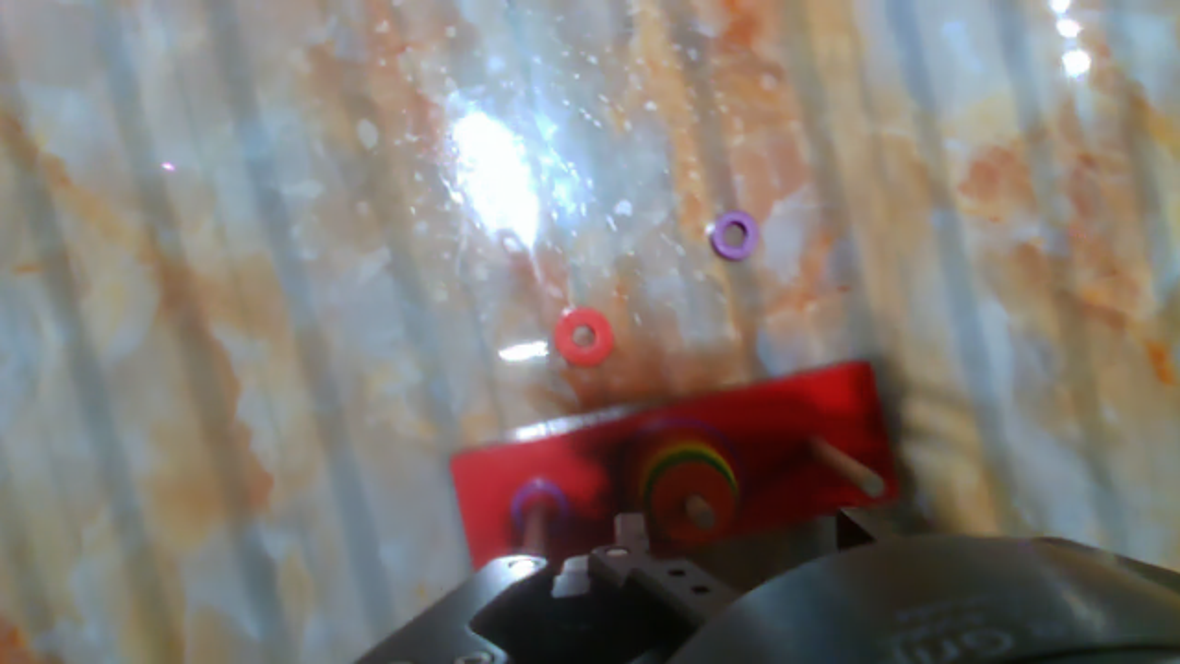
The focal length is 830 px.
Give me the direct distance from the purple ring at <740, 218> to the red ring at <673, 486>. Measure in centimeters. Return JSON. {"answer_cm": 11.5}
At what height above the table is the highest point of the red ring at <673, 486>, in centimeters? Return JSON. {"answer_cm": 5.8}
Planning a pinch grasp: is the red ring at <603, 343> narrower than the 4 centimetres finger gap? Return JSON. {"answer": true}
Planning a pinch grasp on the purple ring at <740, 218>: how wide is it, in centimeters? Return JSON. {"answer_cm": 2.0}
